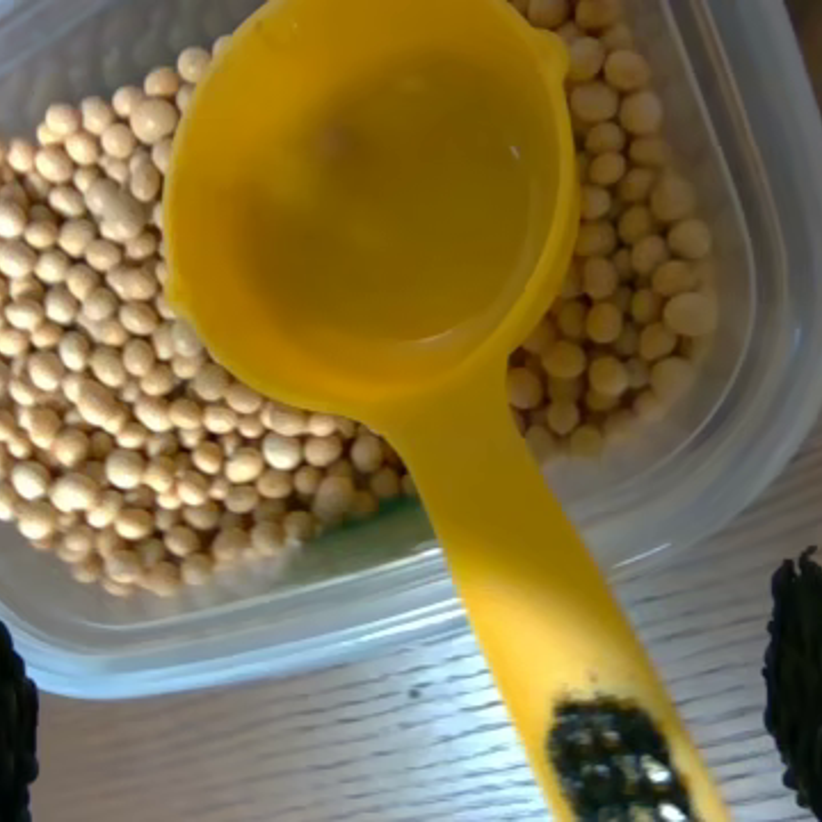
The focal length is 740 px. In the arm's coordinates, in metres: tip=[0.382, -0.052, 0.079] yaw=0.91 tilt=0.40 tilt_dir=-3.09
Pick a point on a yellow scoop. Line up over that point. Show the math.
Yellow scoop: pixel (371, 215)
Spot straight below the gripper: (413, 606)
Offset right in the image ~ -0.011 m
Offset up in the image ~ 0.063 m
Image right, in the arm's axes = (cos(yaw), sin(yaw)) = (cos(0.91), sin(0.91)) = (0.614, 0.790)
Image up, in the arm's axes = (-sin(yaw), cos(yaw)) = (-0.790, 0.614)
Move = offset right * image right + offset up * image up = -0.011 * (0.614, 0.790) + 0.063 * (-0.790, 0.614) = (-0.057, 0.030) m
Target = tip + move = (0.382, -0.052) + (-0.057, 0.030) = (0.325, -0.022) m
Distance to move = sqrt((-0.057)**2 + 0.030**2) = 0.064 m
Lined up to begin with (within 0.02 m)? 0.064 >= 0.02, so no
